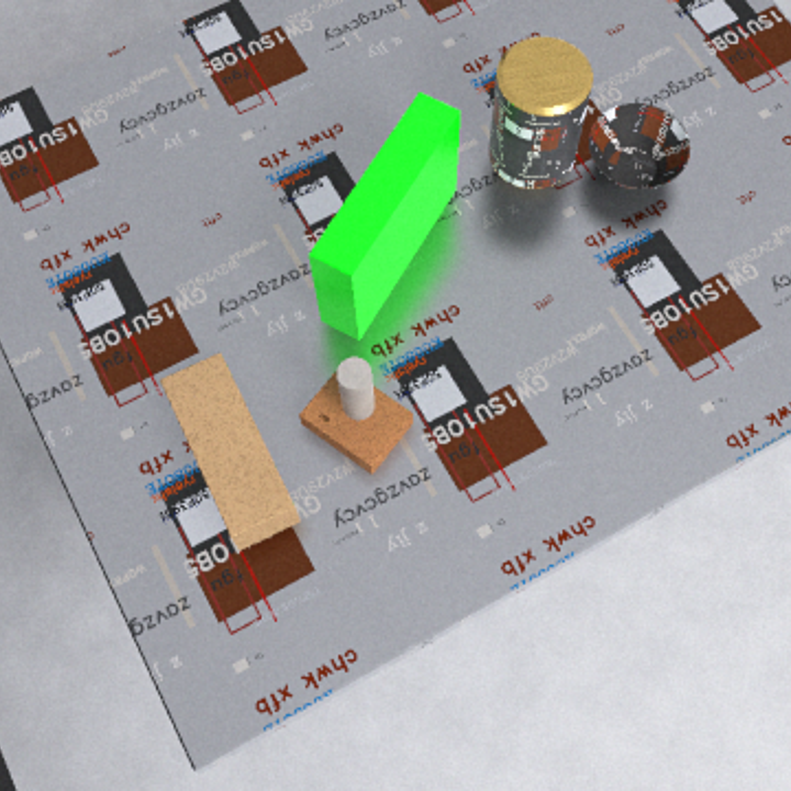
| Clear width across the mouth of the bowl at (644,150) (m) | 0.081 |
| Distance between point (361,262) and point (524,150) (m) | 0.187 |
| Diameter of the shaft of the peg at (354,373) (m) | 0.025 |
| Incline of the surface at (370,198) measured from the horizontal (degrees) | 0 |
